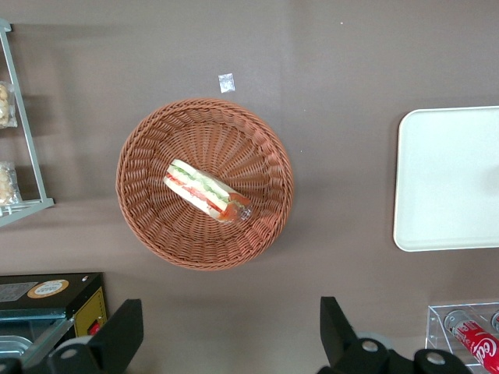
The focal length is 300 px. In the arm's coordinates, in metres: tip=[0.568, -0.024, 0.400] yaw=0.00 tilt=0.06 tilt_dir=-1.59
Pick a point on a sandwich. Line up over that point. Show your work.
Sandwich: at (210, 195)
Spot straight below the gripper: (243, 172)
Gap right in the image ≈ -0.048 m
Gap up in the image ≈ -0.019 m
Image right, in the arm's axes = (cos(yaw), sin(yaw)) = (cos(0.00), sin(0.00)) = (1.000, 0.000)
Image up, in the arm's axes = (-sin(yaw), cos(yaw)) = (0.000, 1.000)
Move = gap right × image right + gap up × image up = -0.048 × (1.000, 0.000) + (-0.019) × (0.000, 1.000) = (-0.048, -0.019) m
Target = tip + move = (0.568, -0.024) + (-0.048, -0.019) = (0.520, -0.043) m
Distance to move = √((-0.048)² + (-0.019)²) = 0.052 m
Lined up already (within 0.02 m)? 0.052 ≥ 0.02, so no
